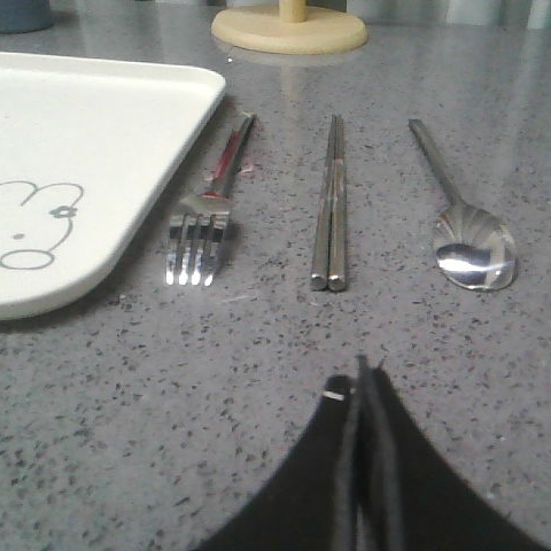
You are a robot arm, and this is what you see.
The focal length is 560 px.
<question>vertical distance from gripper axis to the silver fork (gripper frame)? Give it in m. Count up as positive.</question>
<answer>0.004</answer>
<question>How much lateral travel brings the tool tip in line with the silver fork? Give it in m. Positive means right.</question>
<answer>-0.068</answer>
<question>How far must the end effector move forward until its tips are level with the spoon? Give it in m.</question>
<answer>0.140</answer>
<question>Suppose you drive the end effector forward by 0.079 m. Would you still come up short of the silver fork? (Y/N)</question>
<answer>Y.</answer>
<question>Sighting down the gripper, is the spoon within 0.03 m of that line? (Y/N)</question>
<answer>N.</answer>
